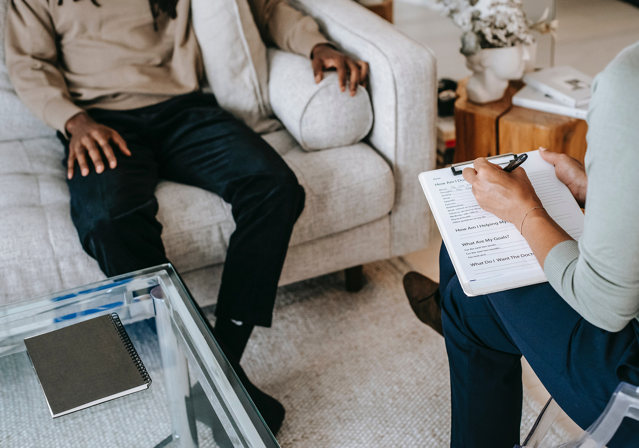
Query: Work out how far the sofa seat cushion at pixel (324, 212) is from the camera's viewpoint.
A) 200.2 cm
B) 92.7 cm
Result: A) 200.2 cm
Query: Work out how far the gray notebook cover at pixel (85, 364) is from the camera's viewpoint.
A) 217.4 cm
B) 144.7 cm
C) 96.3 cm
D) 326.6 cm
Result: B) 144.7 cm
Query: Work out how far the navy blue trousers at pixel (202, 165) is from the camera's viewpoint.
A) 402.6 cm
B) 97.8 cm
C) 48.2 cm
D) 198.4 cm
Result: D) 198.4 cm
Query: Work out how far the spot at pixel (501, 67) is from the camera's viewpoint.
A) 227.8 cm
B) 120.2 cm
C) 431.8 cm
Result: A) 227.8 cm
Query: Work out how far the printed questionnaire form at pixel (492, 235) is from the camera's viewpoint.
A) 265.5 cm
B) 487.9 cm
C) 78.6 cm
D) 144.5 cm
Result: D) 144.5 cm
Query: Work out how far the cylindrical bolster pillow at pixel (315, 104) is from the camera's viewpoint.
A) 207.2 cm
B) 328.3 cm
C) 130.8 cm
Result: A) 207.2 cm
